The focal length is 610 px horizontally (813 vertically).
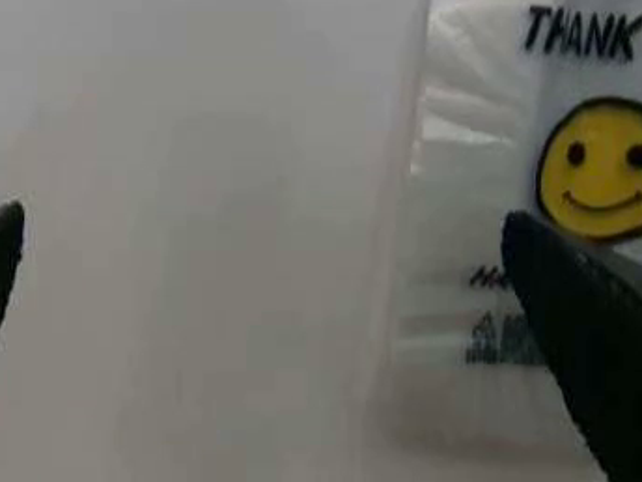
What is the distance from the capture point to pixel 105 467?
1.793 feet

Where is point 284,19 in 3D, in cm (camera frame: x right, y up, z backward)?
(-2.9, 12.9, -47.2)

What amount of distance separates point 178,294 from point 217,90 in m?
0.136

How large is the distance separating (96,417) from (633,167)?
47.7 centimetres

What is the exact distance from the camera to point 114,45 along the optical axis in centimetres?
45.7

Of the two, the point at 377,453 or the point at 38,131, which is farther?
the point at 377,453

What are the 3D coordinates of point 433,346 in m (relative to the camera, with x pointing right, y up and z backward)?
(0.090, -0.065, -0.528)

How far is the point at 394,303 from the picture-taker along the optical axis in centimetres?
51.5

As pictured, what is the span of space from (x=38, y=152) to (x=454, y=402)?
0.385 metres

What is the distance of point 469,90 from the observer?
480 millimetres

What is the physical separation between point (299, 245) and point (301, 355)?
0.077 metres

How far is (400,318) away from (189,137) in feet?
0.672

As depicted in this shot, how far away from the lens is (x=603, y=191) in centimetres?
52.6

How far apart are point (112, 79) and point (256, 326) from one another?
0.199m

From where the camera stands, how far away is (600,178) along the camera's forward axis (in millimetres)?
524

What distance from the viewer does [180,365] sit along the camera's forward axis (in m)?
0.531

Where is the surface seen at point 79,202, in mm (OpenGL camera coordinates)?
(-202, 24, -482)

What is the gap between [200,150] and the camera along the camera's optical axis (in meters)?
0.487

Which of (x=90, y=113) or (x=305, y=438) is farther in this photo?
(x=305, y=438)

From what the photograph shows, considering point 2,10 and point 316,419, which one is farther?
point 316,419

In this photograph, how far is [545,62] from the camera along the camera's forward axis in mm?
482
